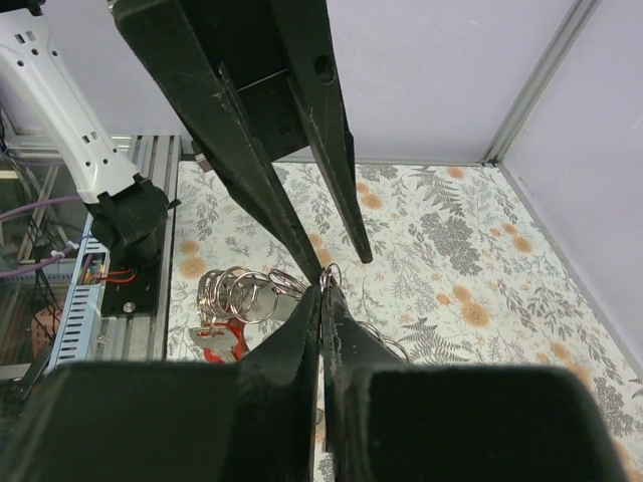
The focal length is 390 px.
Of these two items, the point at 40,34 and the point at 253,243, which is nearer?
the point at 40,34

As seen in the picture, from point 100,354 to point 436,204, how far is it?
62.8 centimetres

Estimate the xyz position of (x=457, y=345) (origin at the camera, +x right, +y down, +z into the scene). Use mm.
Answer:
(200, 151, 590)

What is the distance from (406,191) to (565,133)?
33.0 cm

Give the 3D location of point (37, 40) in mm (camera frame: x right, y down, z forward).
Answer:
(-288, -205, 389)

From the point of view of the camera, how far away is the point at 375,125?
845mm

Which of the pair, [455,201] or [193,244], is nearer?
[193,244]

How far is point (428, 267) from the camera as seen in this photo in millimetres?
680

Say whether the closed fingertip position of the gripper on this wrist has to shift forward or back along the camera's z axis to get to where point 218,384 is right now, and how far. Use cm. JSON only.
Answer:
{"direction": "back", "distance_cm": 11.6}

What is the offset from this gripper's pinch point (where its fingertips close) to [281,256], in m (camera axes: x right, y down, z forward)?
(-0.069, -0.001, 0.490)

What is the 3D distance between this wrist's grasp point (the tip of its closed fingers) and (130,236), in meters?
0.41

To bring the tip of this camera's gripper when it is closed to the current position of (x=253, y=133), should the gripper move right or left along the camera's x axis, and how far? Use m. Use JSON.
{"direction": "left", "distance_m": 0.027}

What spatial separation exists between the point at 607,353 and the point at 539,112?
19.66 inches

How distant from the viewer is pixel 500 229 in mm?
774

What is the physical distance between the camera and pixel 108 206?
45.7 centimetres

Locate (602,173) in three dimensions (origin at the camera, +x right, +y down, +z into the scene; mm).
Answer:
(494, -129, 693)

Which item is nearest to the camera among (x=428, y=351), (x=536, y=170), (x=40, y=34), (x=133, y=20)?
(x=133, y=20)

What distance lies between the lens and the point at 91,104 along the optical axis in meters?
0.71

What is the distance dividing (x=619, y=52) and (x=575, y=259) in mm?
366

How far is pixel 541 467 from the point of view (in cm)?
2.9

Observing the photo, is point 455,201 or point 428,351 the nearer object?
point 428,351

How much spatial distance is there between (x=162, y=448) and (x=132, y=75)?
0.79 m

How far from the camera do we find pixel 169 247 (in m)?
0.61

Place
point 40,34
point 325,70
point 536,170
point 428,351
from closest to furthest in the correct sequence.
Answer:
point 325,70, point 40,34, point 428,351, point 536,170

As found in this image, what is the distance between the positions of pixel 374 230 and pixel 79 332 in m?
0.48

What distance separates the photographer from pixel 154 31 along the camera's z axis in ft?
0.41

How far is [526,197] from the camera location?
859 mm
